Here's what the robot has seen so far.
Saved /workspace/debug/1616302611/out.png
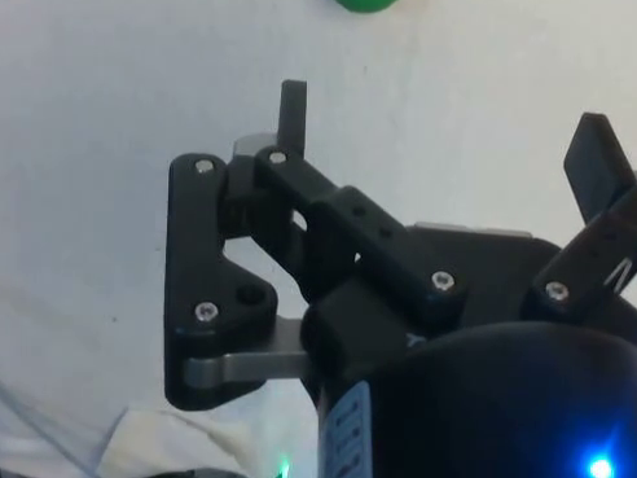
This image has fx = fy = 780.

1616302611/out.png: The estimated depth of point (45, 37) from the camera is 0.462 m.
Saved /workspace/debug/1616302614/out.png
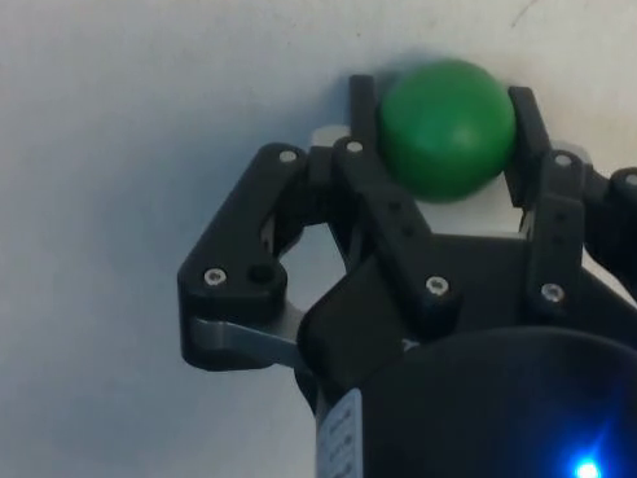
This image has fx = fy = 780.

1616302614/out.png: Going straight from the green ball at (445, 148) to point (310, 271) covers 0.105 m.
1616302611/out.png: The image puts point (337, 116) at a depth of 0.479 m.
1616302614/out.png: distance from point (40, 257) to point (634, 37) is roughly 0.220 m
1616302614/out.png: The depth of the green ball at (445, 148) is 0.213 m.
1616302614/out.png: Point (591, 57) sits 0.244 m from the camera.
